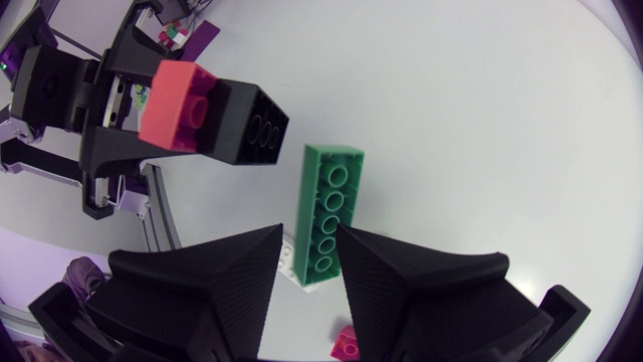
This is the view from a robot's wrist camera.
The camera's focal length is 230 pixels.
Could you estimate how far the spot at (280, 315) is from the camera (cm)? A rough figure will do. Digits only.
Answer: 22
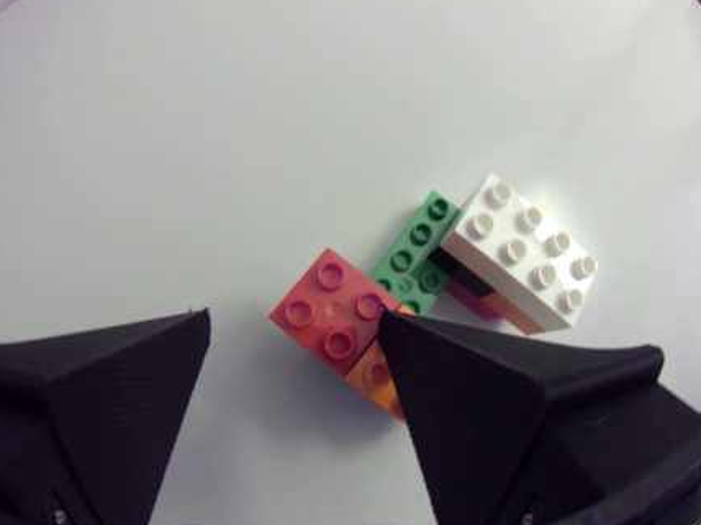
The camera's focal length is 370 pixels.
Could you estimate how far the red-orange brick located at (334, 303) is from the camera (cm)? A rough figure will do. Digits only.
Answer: 12
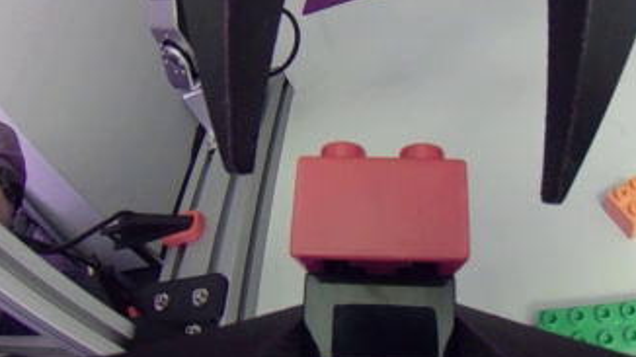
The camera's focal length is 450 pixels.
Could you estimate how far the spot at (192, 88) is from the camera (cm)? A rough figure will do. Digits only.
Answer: 42
